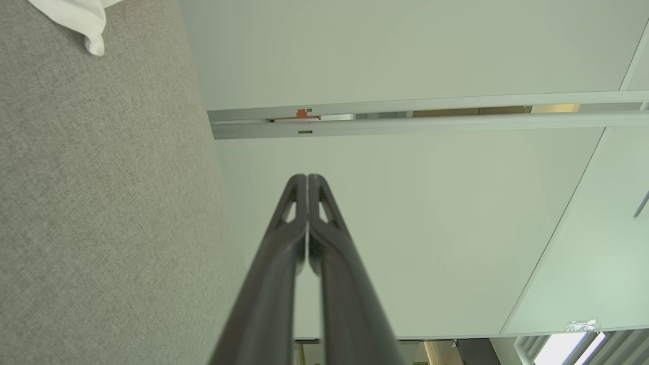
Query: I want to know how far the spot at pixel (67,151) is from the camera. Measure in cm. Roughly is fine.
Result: About 16 cm
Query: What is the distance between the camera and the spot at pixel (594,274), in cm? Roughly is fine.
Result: About 105 cm
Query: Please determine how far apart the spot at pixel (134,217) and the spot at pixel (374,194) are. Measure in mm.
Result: About 718 mm
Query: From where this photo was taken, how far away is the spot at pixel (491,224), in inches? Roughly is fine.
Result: About 38 in
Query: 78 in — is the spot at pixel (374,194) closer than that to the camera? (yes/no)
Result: Yes
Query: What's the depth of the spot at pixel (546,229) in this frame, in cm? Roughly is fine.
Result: About 95 cm
